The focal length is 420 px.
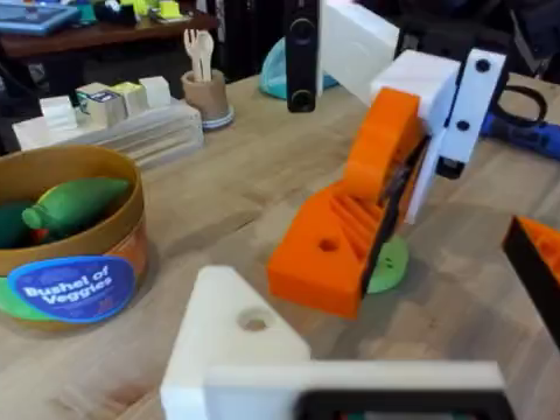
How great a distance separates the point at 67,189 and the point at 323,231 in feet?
0.736

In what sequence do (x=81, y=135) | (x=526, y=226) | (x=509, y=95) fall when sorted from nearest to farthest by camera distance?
1. (x=526, y=226)
2. (x=81, y=135)
3. (x=509, y=95)

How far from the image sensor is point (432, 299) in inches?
14.65

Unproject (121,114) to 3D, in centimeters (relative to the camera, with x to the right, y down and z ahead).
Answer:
(-19.0, -11.5, 52.7)

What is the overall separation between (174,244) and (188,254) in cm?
2.2

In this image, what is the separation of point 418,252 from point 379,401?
36.5 cm

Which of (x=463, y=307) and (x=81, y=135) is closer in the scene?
(x=463, y=307)

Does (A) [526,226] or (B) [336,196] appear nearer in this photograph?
(A) [526,226]

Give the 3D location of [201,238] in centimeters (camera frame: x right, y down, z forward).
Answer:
(-7.9, 2.9, 43.5)

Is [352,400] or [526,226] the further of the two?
[526,226]

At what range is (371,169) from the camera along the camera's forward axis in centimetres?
17.1

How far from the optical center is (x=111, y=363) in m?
0.323

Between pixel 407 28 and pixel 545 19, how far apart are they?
8.2cm

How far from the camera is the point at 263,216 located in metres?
0.466

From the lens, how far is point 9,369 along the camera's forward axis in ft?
1.046

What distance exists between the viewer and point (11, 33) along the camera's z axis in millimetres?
1315

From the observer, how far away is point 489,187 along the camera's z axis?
1.706ft

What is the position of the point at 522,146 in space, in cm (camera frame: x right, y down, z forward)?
(35.5, -9.3, 60.3)

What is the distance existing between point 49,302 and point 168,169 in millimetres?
259

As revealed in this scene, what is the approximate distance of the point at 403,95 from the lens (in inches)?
7.18

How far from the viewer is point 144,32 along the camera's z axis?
141.7 centimetres

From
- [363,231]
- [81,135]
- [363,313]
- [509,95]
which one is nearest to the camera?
[363,231]

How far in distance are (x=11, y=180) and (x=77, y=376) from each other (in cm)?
17.4
